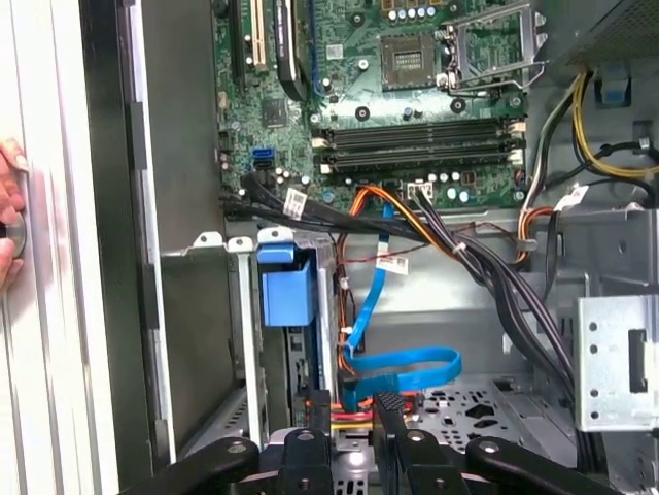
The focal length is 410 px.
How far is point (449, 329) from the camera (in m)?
0.347
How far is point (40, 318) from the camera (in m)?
0.393
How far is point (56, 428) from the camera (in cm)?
39.6
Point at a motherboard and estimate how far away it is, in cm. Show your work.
Position in the image: (342, 95)
Endpoints: (218, 105), (525, 105)
Apparent span = 525 - 218 = 307 px
True span ≈ 24.5 cm
Depth = focal length × true span / apparent span = 410 × 24.5 / 307 = 32.7 cm
